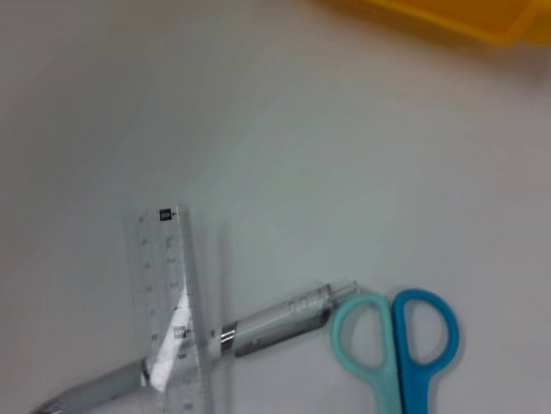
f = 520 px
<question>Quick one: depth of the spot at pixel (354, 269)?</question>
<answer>It's about 0.232 meters away.</answer>
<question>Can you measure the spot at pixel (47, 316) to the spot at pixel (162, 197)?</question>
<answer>Looks like 0.074 meters.</answer>
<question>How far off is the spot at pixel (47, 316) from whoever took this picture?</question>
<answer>Roughly 0.239 meters from the viewpoint.</answer>
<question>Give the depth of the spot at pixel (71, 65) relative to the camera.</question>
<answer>0.272 meters from the camera.</answer>
